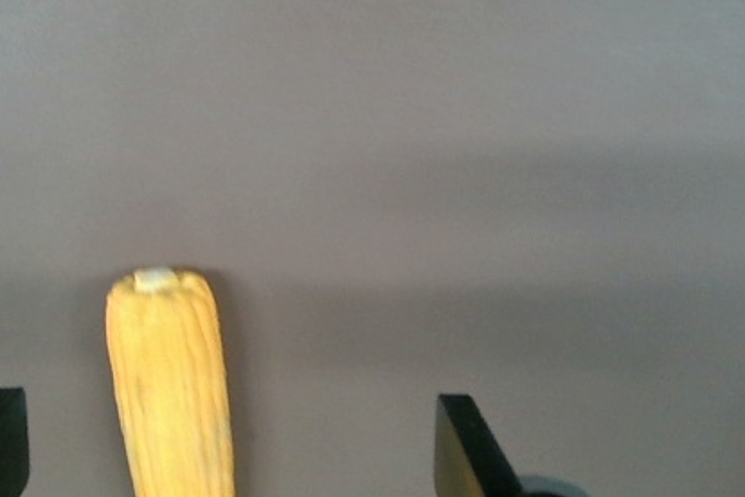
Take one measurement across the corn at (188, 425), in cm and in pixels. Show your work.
True size ≈ 4.9 cm
Edges: (124, 434), (231, 420)
Size in pixels = √((231 − 124)² + (434 − 420)²) = 108 px
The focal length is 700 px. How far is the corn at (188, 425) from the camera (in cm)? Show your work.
Distance from the camera = focal length × true size / size in pixels = 700 × 4.9 / 108 = 31.8 cm
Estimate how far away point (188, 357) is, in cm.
30.7
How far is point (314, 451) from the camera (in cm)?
35.6
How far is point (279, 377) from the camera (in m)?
0.35
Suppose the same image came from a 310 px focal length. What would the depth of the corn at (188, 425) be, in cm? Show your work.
Distance from the camera = focal length × true size / size in pixels = 310 × 4.9 / 108 = 14.1 cm
